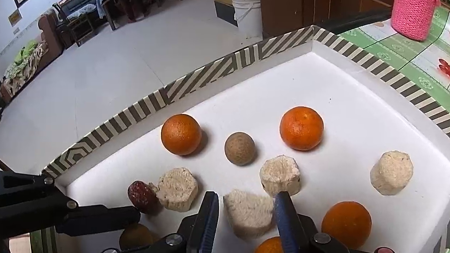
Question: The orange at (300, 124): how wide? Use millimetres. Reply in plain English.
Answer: 31 mm

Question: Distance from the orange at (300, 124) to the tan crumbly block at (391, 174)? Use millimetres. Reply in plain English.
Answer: Close to 73 mm.

